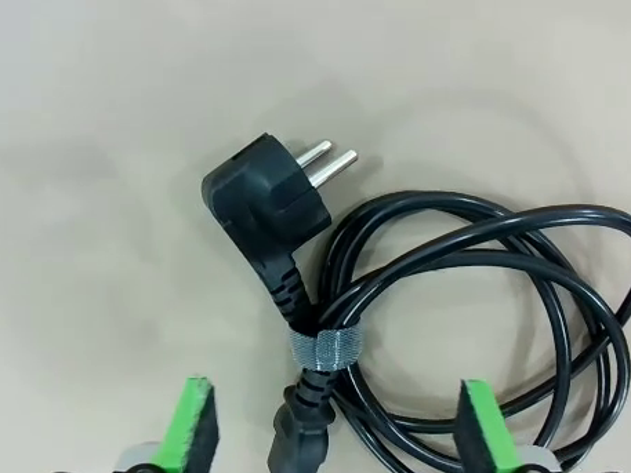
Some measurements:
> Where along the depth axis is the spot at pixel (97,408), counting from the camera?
about 21.4 cm
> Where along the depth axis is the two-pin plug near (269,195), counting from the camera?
about 14.7 cm
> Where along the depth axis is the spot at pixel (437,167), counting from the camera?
about 17.1 cm
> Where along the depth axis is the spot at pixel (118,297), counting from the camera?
about 19.8 cm
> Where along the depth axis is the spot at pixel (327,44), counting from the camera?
about 16.5 cm
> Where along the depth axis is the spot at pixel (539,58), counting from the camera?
about 15.7 cm
